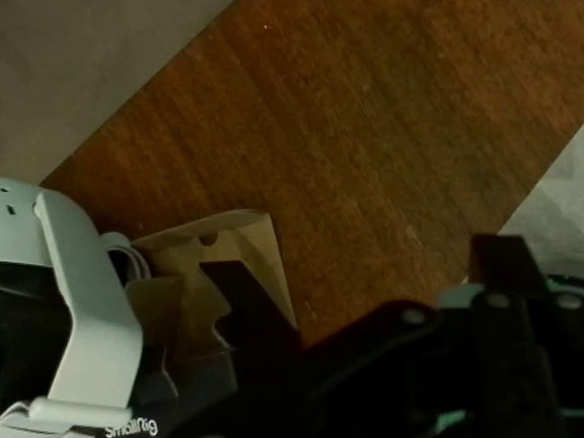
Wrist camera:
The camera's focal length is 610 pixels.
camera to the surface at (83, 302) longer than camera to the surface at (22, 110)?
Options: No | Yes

No

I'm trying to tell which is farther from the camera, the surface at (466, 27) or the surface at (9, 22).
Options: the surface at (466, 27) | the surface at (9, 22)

the surface at (9, 22)

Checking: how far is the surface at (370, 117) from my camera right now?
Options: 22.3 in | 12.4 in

12.4 in

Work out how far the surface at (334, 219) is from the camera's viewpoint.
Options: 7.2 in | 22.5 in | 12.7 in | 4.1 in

12.7 in

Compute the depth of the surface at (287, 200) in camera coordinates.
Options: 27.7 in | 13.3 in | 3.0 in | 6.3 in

13.3 in

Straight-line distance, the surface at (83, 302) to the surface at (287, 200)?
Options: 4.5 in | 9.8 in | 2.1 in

4.5 in

